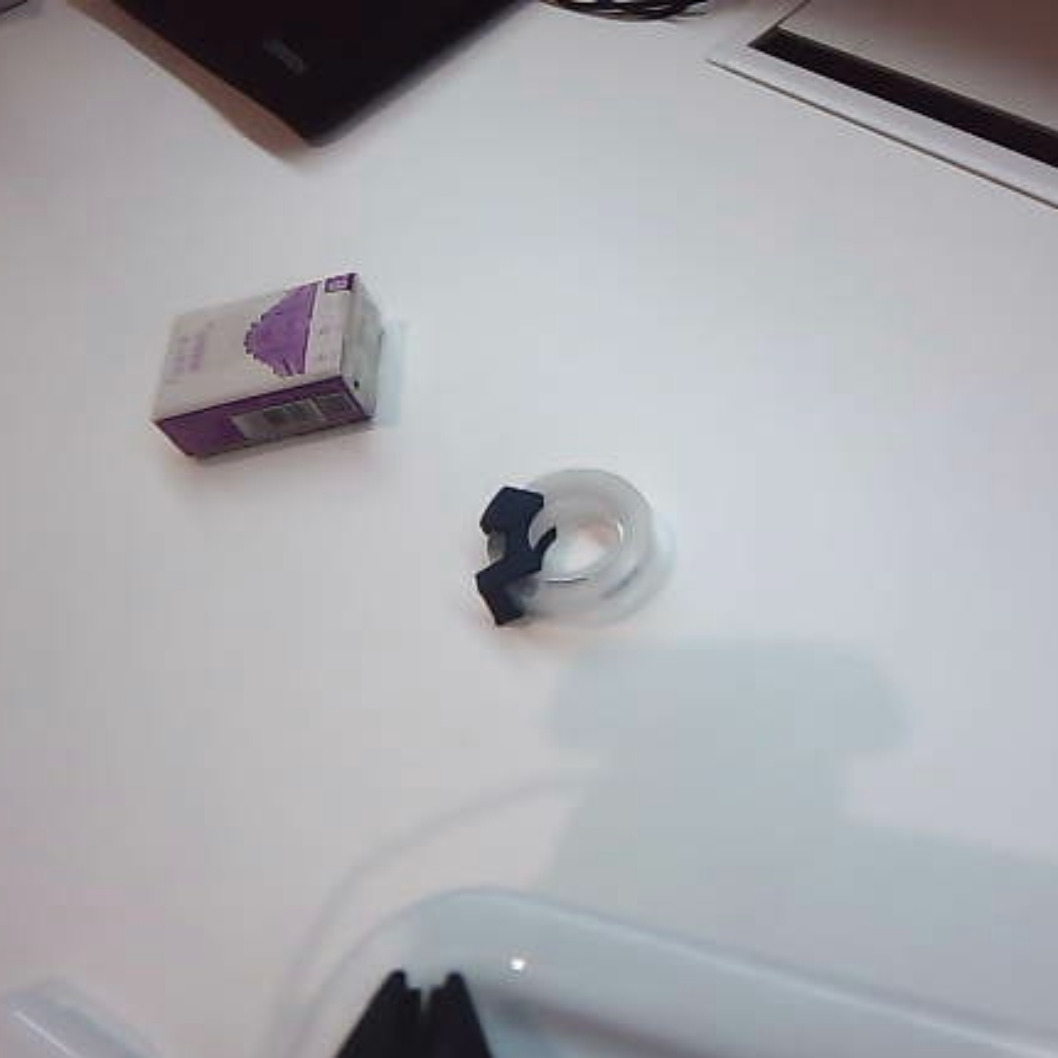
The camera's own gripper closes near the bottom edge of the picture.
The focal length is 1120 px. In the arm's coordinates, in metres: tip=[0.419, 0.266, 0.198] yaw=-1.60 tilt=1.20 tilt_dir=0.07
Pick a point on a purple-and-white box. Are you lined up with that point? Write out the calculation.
Purple-and-white box: at (269, 367)
Spot straight below the gripper: below the image
Gap right in the image ≈ -0.130 m
Gap up in the image ≈ 0.264 m
Image right, in the arm's axes = (cos(yaw), sin(yaw)) = (cos(-1.60), sin(-1.60)) = (-0.029, -1.000)
Image up, in the arm's axes = (-sin(yaw), cos(yaw)) = (1.000, -0.029)
Move = gap right × image right + gap up × image up = -0.130 × (-0.029, -1.000) + 0.264 × (1.000, -0.029) = (0.268, 0.122) m
Goal = tip + move = (0.419, 0.266) + (0.268, 0.122) = (0.687, 0.388) m
Length of the move = √(0.268² + 0.122²) = 0.294 m
Lined up (within 0.02 m)? 0.294 ≥ 0.02, so no
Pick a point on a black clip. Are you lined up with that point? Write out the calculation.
Black clip: at (510, 515)
Spot straight below the gripper: below the image
Gap right in the image ≈ -0.041 m
Gap up in the image ≈ 0.187 m
Image right, in the arm's axes = (cos(yaw), sin(yaw)) = (cos(-1.60), sin(-1.60)) = (-0.029, -1.000)
Image up, in the arm's axes = (-sin(yaw), cos(yaw)) = (1.000, -0.029)
Move = gap right × image right + gap up × image up = -0.041 × (-0.029, -1.000) + 0.187 × (1.000, -0.029) = (0.188, 0.036) m
Goal = tip + move = (0.419, 0.266) + (0.188, 0.036) = (0.607, 0.302) m
Length of the move = √(0.188² + 0.036²) = 0.191 m
Lined up (within 0.02 m)? 0.191 ≥ 0.02, so no
